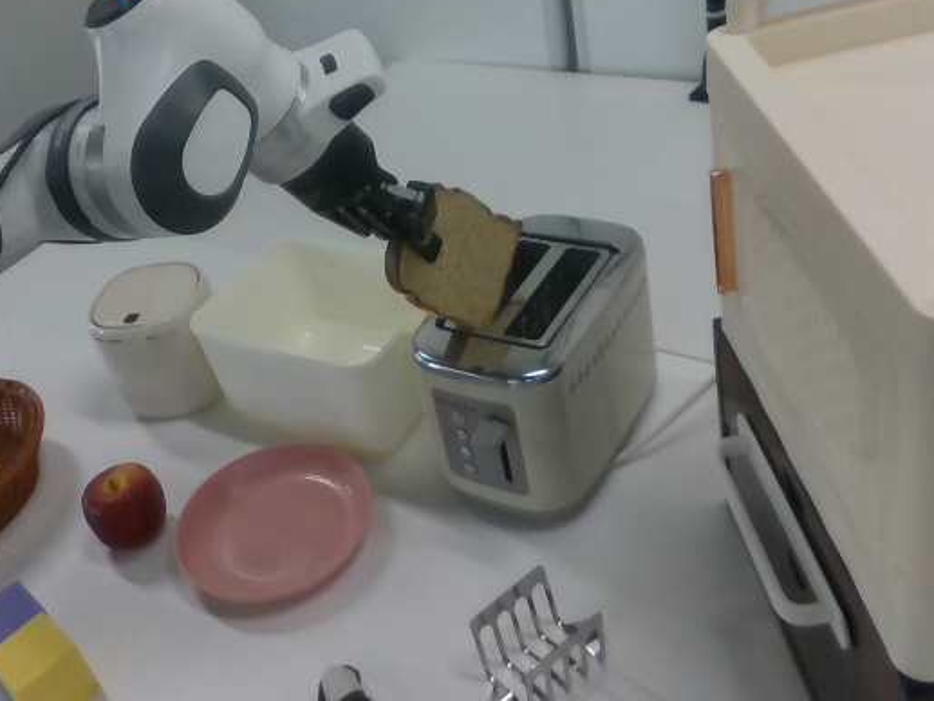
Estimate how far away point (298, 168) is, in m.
0.80
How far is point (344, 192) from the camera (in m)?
0.83
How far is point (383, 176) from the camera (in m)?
0.85
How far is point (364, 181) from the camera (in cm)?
83.6
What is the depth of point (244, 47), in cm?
73.1
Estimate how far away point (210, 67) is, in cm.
70.6
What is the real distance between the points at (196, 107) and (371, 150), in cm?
19.2
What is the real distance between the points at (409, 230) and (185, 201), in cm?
26.1
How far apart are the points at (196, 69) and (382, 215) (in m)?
0.23
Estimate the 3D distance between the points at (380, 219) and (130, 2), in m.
0.28
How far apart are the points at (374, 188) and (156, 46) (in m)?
0.22
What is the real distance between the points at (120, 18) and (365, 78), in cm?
17.7
